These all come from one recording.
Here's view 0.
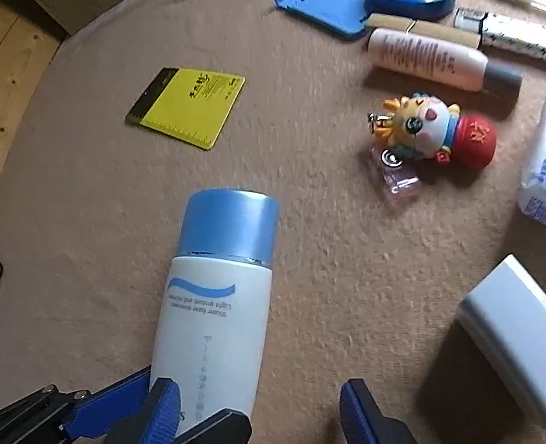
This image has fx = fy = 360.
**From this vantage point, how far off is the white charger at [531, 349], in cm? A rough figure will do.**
About 7 centimetres.

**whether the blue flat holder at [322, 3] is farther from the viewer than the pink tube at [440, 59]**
Yes.

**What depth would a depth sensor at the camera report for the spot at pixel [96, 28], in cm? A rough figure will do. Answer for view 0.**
About 38 centimetres.

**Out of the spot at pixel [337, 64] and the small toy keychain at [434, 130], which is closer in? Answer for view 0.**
The small toy keychain at [434, 130].

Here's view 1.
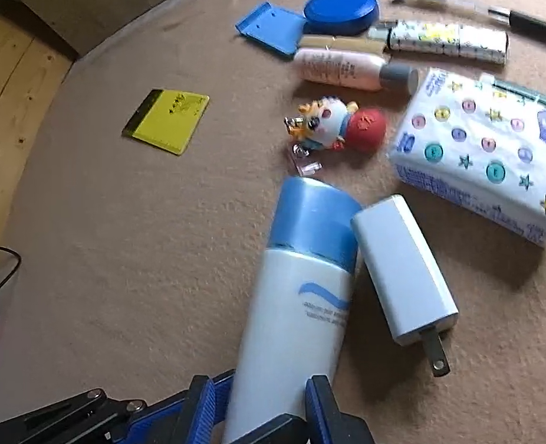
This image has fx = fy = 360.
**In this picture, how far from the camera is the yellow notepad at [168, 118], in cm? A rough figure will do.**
About 27 centimetres.

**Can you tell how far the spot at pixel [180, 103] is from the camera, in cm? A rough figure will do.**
About 27 centimetres.

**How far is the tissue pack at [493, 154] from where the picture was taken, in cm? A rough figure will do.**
About 12 centimetres.

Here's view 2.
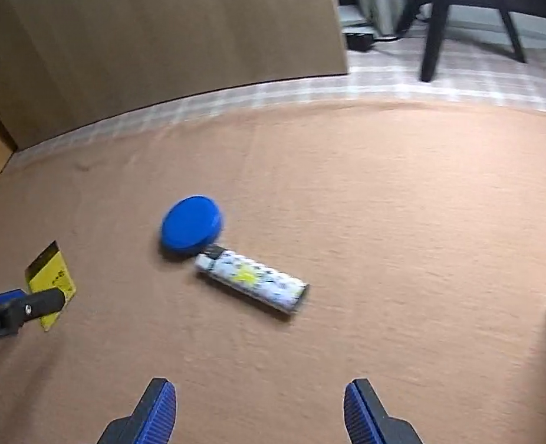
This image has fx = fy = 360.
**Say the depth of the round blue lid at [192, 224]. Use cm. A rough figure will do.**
About 27 centimetres.

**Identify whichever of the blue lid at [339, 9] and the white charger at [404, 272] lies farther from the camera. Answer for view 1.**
The blue lid.

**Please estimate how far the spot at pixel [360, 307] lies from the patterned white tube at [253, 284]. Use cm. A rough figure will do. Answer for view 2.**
About 7 centimetres.

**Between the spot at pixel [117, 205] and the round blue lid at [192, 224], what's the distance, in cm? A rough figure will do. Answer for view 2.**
About 11 centimetres.

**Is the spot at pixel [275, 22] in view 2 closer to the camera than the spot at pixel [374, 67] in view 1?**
No.

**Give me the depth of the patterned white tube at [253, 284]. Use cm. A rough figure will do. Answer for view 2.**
About 23 centimetres.

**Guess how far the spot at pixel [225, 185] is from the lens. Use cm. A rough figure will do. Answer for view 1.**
About 22 centimetres.

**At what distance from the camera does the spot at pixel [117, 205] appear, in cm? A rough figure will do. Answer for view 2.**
About 34 centimetres.

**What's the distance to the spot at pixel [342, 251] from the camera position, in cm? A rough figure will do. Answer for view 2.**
About 24 centimetres.

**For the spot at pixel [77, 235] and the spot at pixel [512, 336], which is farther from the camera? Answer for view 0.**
The spot at pixel [77, 235].

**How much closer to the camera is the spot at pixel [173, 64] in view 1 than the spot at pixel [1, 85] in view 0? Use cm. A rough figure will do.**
7 centimetres.

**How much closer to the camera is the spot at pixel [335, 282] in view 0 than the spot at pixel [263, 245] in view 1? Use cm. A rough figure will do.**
5 centimetres.

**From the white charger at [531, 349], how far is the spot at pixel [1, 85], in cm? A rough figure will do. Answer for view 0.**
About 59 centimetres.

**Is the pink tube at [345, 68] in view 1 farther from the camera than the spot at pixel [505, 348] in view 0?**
Yes.

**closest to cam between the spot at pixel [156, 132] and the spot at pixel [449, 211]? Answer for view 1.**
The spot at pixel [449, 211].

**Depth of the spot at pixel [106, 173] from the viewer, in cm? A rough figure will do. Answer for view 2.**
About 38 centimetres.

